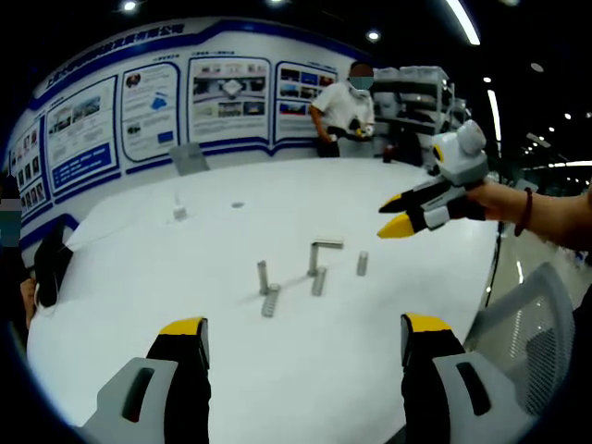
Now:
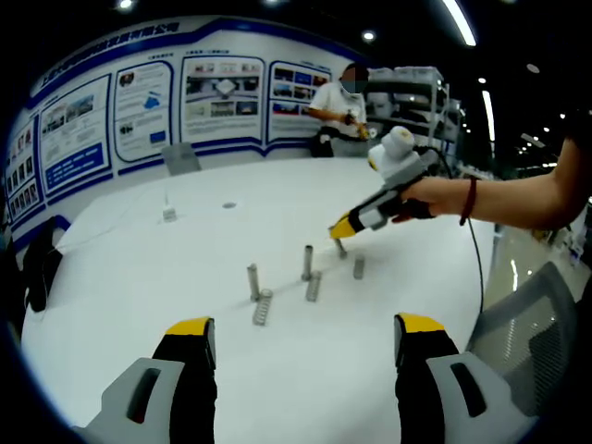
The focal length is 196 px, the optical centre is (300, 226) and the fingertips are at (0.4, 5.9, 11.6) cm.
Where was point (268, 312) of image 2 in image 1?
[276, 305]
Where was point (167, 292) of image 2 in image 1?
[178, 288]
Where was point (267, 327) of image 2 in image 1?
[275, 320]
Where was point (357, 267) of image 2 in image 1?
[360, 264]
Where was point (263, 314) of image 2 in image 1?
[271, 307]
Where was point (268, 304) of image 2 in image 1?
[276, 298]
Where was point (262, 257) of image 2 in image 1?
[270, 254]
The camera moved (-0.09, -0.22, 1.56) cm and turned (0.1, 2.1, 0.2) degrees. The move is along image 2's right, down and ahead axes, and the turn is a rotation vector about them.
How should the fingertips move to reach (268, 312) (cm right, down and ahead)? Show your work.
Match in image 1: (276, 305)
Lens distortion: small
With the camera's turn undone = (276, 305) rotated by (-0.1, -2.1, -0.2) degrees = (269, 306)
Disparity in y = 306 - 312 = -6 px, too small to triangulate
Estimated depth ≈ 23.5 cm
Right of the camera ≈ -4.1 cm
Down from the camera ≈ 11.1 cm
Offset = (right, down, depth) - fingertips = (-4.1, 11.1, 23.5) - (0.4, 5.9, 11.6) = (-4.5, 5.2, 11.9) cm
Between the fingers? no
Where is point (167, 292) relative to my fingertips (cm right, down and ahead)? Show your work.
Match in image 1: (178, 288)
Lens distortion: too large to triangulate
Estimated depth ≈ 23.8 cm
Right of the camera ≈ -20.3 cm
Down from the camera ≈ 10.2 cm
Offset = (right, down, depth) - fingertips = (-20.3, 10.2, 23.8) - (0.4, 5.9, 11.6) = (-20.7, 4.3, 12.2) cm
Between the fingers? no
